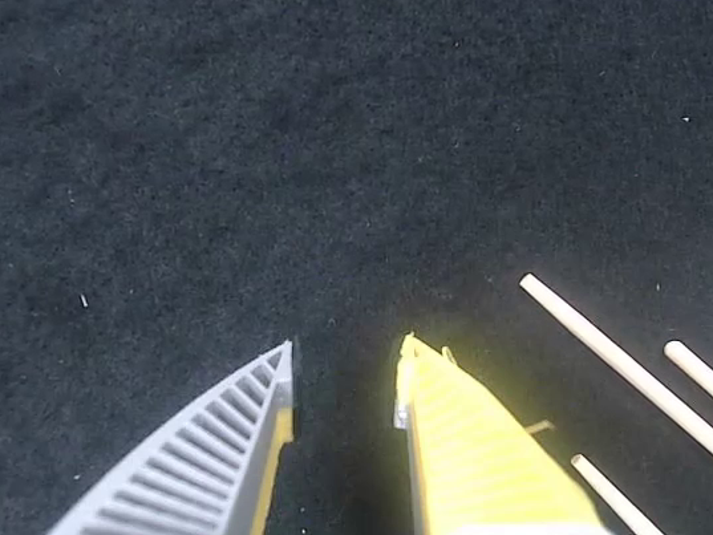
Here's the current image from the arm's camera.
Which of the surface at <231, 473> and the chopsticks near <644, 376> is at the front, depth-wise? The surface at <231, 473>.
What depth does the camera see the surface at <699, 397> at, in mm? Approximately 176 mm.
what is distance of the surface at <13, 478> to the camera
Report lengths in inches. Approximately 5.8 in.
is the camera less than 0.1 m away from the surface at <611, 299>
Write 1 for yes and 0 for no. 0
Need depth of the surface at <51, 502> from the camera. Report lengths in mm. Approximately 146 mm.
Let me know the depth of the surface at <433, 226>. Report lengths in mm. Approximately 178 mm.
